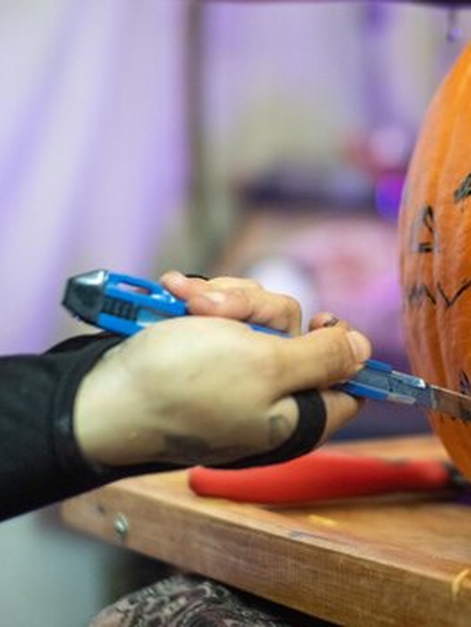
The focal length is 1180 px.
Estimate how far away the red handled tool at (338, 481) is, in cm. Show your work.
Edge pixels: (190, 489), (446, 464)
Real size parallel to the image plane ~ 21.3 cm
Apparent size = sqrt((446 - 190)**2 + (489 - 464)**2) = 257 px
Distance from the camera = focal length * real size / apparent size = 1180 * 21.3 / 257 = 97.8 cm
